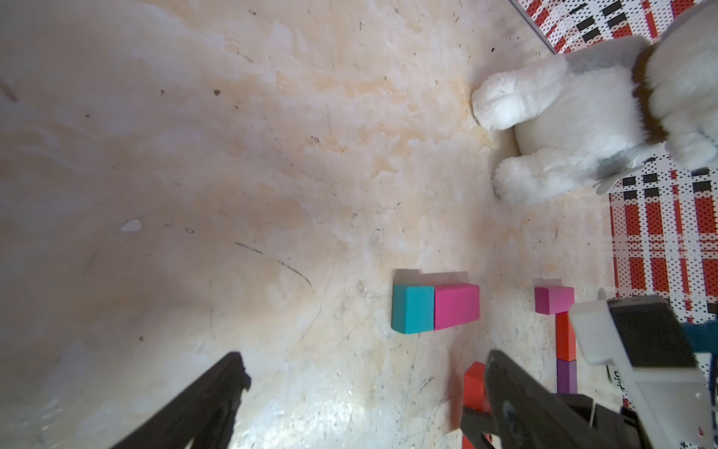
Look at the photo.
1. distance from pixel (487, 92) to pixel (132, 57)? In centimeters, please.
Close to 26.8cm.
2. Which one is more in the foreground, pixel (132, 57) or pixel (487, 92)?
Pixel (132, 57) is nearer.
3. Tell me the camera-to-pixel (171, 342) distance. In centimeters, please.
The camera is 11.1cm from pixel (171, 342).
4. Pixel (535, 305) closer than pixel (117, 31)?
no
